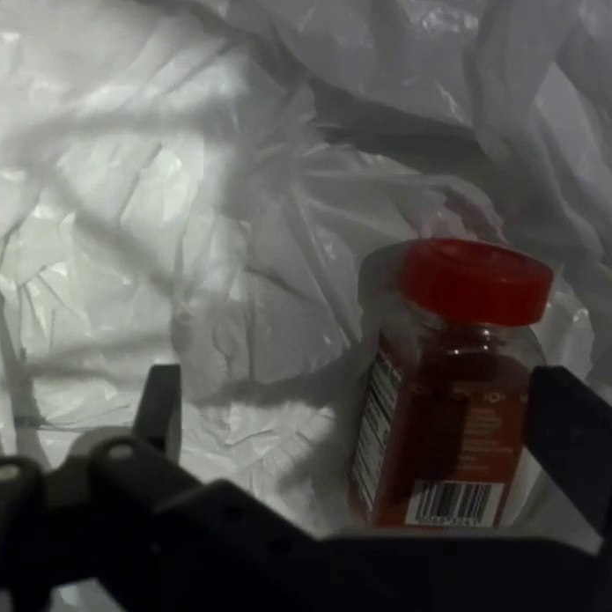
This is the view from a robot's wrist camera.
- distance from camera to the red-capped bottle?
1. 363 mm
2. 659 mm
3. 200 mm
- 3
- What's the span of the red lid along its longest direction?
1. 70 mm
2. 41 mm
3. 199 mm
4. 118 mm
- 2
